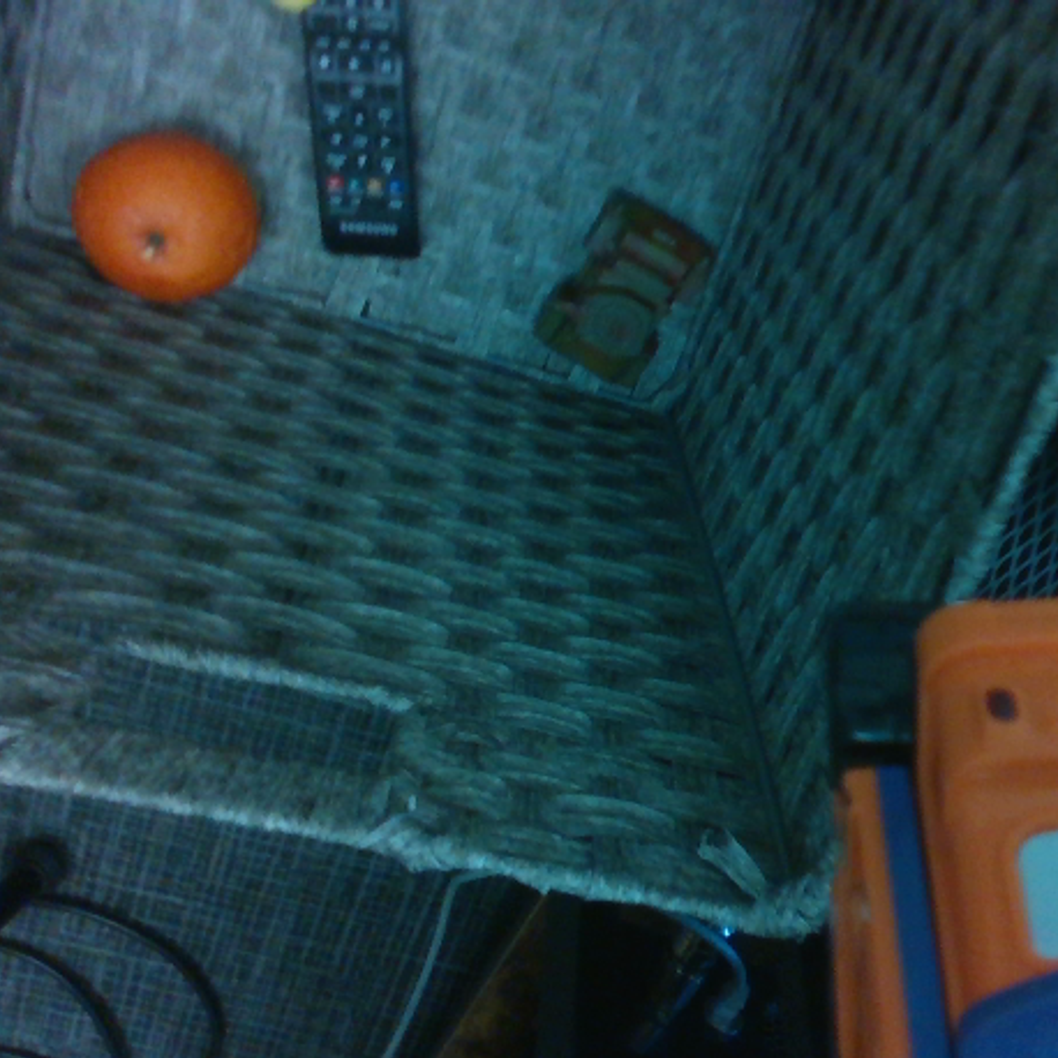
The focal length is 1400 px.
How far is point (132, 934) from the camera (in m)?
1.01
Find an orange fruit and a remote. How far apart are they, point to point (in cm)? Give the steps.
Orange fruit: at (165, 218), depth ≈ 61.2 cm
Remote: at (363, 139), depth ≈ 64.2 cm
Gap across the image ≈ 8.9 cm
Depth gap = 64.2 - 61.2 = 3.0 cm
Straight-line distance = sqrt(gap across the image^2 + depth gap^2) = sqrt(8.9^2 + 3.0^2) = 9.4 cm
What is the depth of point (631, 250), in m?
0.68
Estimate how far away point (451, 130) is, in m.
0.65
